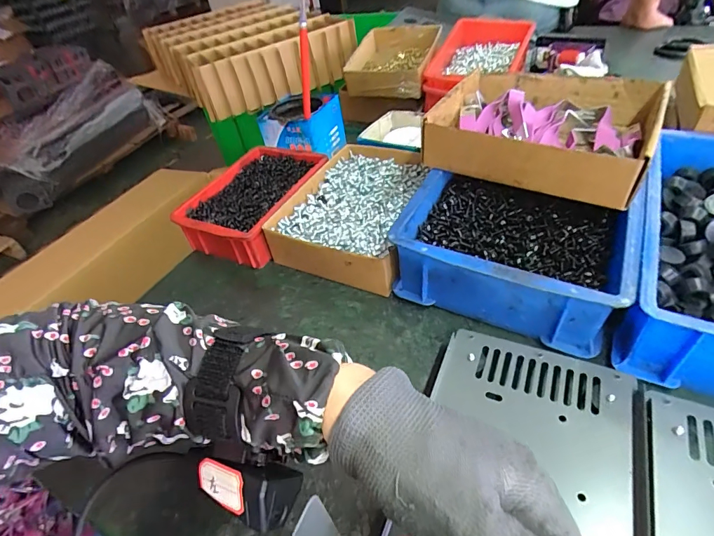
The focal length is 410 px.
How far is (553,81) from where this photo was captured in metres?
0.53

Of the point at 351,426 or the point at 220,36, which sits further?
the point at 220,36

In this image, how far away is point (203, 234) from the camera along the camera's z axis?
1.635 ft

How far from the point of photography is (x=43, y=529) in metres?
0.61

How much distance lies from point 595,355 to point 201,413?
33.0cm

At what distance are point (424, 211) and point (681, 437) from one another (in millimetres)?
286

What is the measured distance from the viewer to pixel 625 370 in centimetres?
34.8

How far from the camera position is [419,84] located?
26.54 inches

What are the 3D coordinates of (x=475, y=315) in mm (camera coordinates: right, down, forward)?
(118, 47, 406)

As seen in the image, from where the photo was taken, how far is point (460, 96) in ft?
1.68

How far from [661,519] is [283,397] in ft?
0.84

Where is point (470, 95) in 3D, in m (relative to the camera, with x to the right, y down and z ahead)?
(0.146, -0.223, 0.526)

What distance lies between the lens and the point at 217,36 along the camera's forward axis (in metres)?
0.92

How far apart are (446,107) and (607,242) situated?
0.756 feet

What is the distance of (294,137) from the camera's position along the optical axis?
0.60 m

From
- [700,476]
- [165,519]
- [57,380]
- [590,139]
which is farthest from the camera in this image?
[590,139]

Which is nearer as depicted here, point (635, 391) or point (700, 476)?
point (700, 476)

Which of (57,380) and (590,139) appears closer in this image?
(57,380)

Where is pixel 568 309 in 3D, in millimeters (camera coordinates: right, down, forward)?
(176, 35, 340)

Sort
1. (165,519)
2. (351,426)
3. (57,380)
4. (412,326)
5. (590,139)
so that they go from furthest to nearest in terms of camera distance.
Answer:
1. (590,139)
2. (412,326)
3. (165,519)
4. (57,380)
5. (351,426)

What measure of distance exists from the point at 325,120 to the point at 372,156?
92 millimetres

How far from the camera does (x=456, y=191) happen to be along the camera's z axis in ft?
1.57

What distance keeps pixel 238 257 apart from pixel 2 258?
231.8 centimetres
